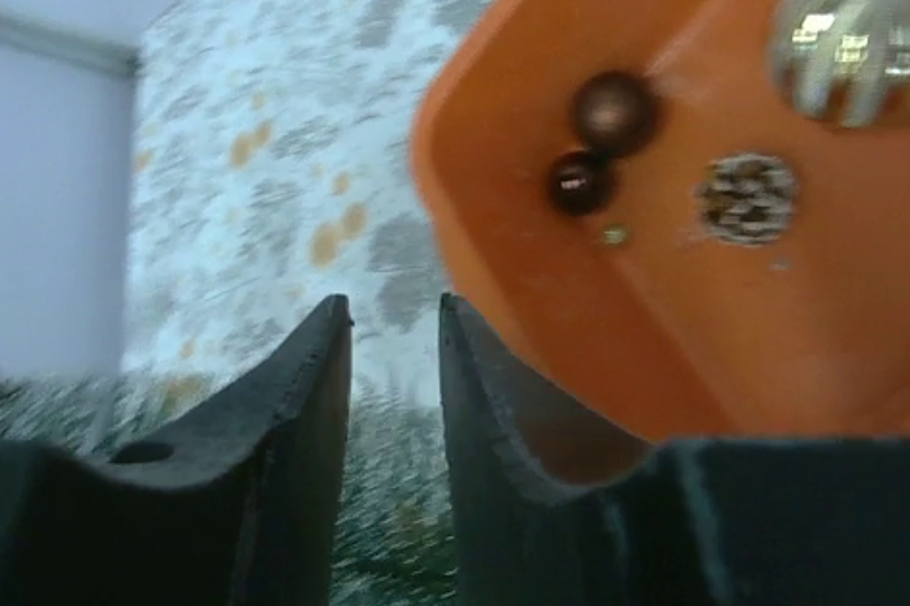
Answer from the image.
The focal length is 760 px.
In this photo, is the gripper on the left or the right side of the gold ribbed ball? left
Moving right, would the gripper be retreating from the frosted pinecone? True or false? false
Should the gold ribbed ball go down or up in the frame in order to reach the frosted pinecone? down
